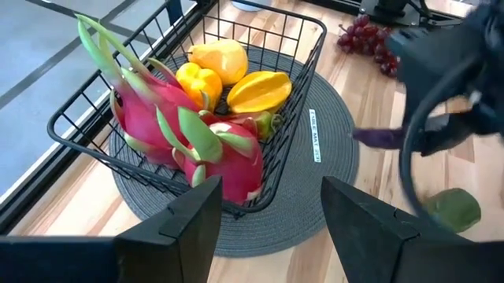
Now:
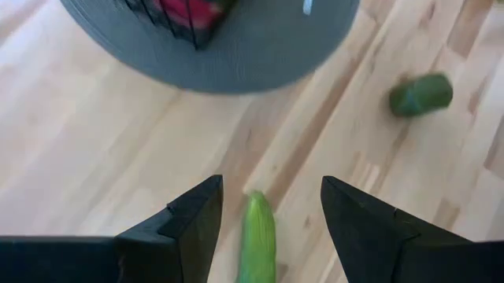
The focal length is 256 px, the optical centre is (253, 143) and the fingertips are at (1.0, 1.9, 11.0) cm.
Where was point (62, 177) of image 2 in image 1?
out of view
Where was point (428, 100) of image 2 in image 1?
[457, 218]
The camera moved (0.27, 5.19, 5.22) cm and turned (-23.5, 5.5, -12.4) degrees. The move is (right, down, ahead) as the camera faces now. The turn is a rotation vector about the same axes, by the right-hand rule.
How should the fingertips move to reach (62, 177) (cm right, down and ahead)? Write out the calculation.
Same point in image 1: out of view, so can't triangulate
Depth: about 23.4 cm
Right of the camera: about -17.7 cm
Down from the camera: about 3.1 cm
Offset = (right, down, depth) - fingertips = (-17.7, 3.1, 23.4) - (1.0, 1.9, 11.0) = (-18.7, 1.2, 12.4) cm
Between the fingers? no
